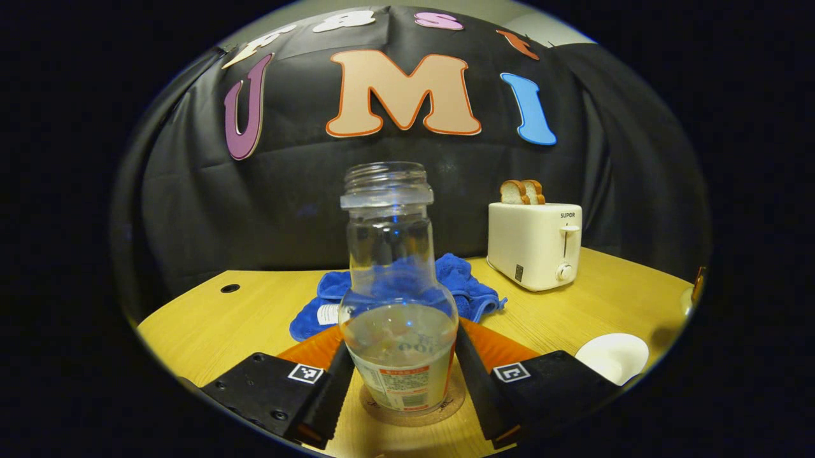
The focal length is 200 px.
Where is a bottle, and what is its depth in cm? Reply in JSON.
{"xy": [397, 306], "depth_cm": 8.6}
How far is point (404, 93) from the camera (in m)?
0.347
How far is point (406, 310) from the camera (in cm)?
8.6
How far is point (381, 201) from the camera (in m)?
0.079
